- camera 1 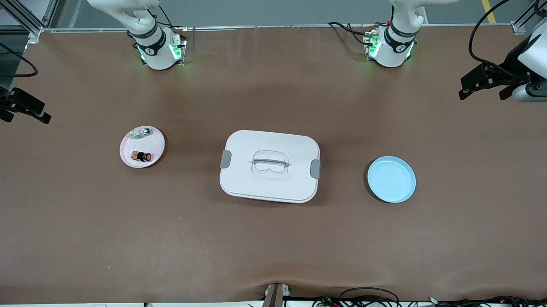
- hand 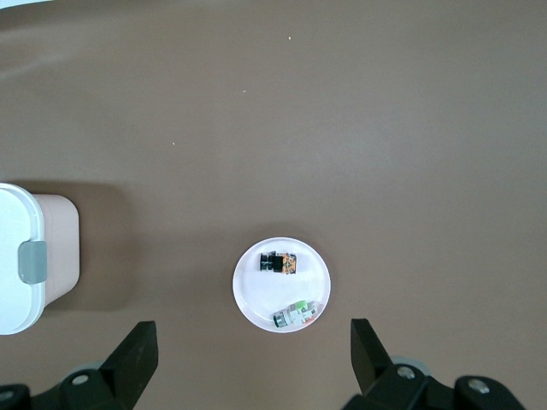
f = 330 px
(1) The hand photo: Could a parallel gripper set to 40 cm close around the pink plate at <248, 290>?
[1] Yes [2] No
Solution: [1]
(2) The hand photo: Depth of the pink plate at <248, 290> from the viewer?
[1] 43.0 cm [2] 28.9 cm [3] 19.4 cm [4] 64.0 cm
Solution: [4]
